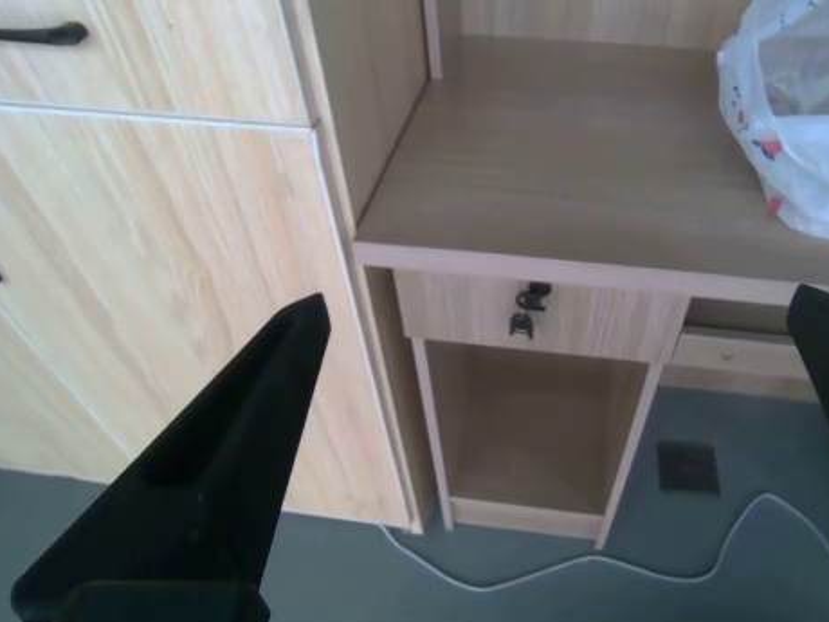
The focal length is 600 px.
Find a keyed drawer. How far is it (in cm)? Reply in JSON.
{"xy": [606, 323], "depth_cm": 58.5}
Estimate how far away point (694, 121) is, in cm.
66.8
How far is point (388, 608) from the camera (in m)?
0.946
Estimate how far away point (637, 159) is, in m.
0.620
